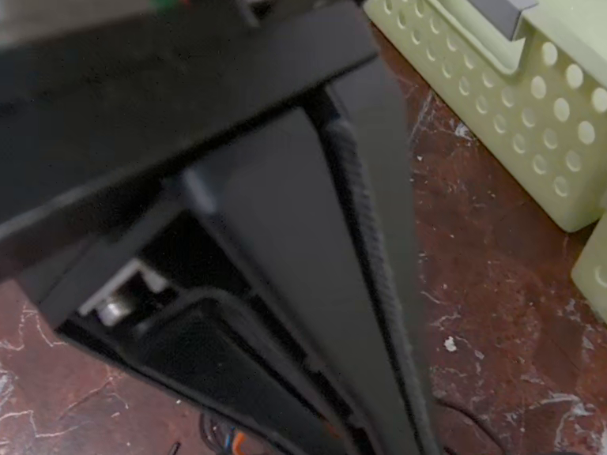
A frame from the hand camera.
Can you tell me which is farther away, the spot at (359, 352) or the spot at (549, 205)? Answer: spot at (549, 205)
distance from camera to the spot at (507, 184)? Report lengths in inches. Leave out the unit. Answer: 10.6
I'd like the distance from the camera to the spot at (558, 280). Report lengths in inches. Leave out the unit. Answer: 9.2
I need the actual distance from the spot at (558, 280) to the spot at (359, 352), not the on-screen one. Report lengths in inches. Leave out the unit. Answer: 7.4
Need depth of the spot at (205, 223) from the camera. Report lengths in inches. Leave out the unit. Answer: 2.5
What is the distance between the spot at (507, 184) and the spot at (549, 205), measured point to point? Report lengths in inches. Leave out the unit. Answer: 1.1
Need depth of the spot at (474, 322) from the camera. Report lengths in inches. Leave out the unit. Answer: 8.8
